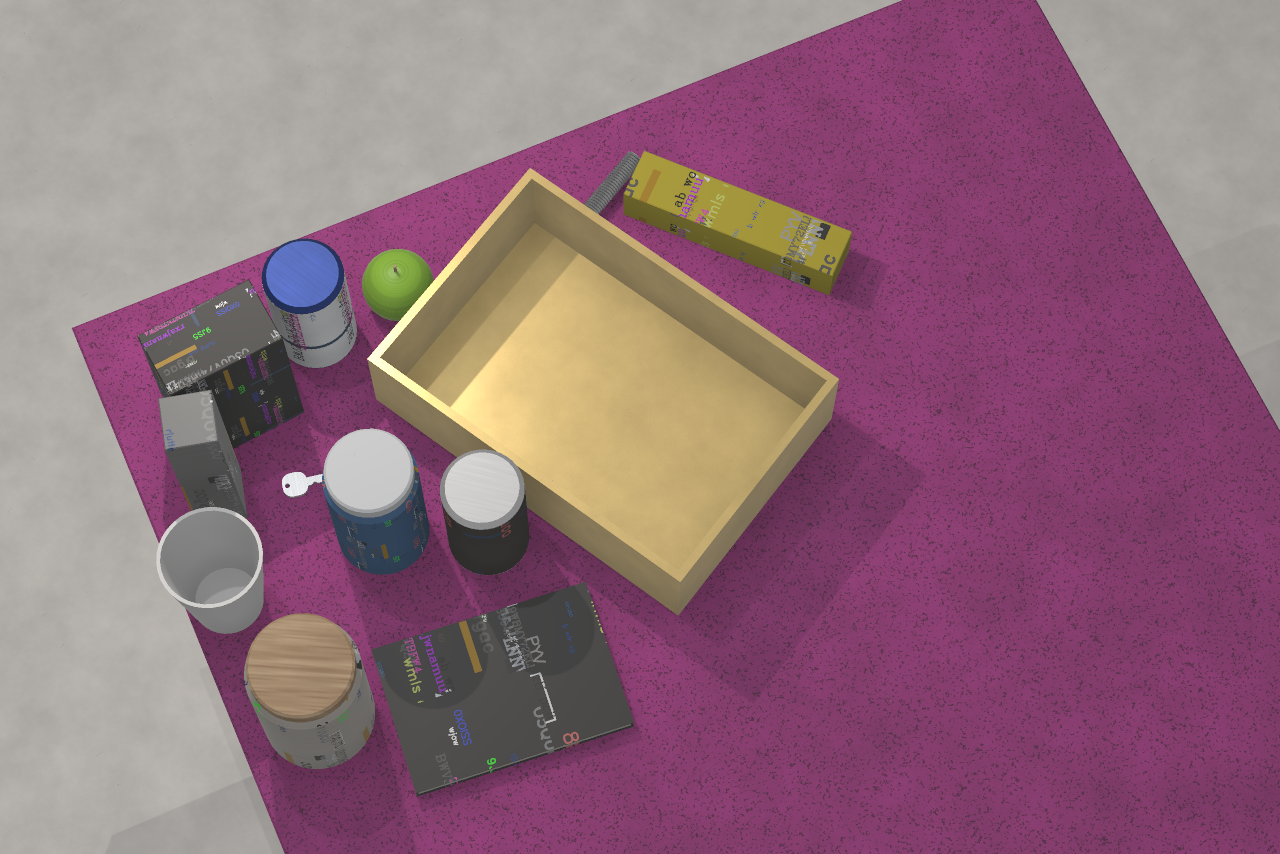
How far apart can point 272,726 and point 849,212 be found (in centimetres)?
67.4

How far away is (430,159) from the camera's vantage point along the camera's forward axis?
322.1 centimetres

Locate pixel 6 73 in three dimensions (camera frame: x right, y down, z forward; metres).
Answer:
(-0.742, -0.414, 3.258)

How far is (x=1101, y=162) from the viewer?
7.859 ft

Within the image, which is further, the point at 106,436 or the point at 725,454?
the point at 106,436

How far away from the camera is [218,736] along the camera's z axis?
2.972m

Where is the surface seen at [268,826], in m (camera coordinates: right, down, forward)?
(-0.392, 0.422, 2.937)

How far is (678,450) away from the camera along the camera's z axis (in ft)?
7.527

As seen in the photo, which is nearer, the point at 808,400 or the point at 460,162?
the point at 808,400

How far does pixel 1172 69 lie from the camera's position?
10.726 ft

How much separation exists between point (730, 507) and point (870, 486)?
15.6cm

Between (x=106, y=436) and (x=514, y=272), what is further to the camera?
(x=106, y=436)

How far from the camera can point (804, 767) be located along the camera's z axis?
2201mm

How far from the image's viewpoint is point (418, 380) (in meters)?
2.315

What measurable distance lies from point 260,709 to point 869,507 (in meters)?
0.532

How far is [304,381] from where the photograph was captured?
7.603 feet

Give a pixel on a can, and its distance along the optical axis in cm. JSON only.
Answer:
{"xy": [310, 302], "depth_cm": 221.0}

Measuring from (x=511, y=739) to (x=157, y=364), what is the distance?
40.4 cm
